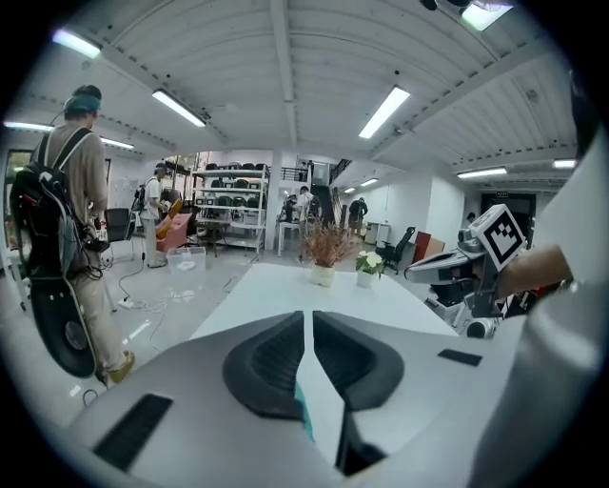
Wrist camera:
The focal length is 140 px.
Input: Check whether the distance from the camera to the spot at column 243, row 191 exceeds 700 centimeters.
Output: no
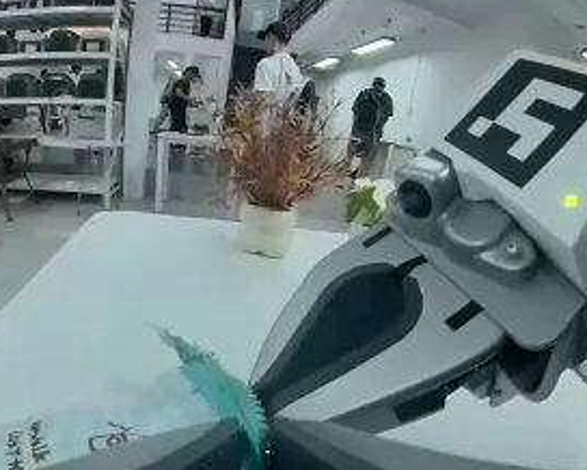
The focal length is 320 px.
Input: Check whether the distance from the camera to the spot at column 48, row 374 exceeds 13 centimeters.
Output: yes
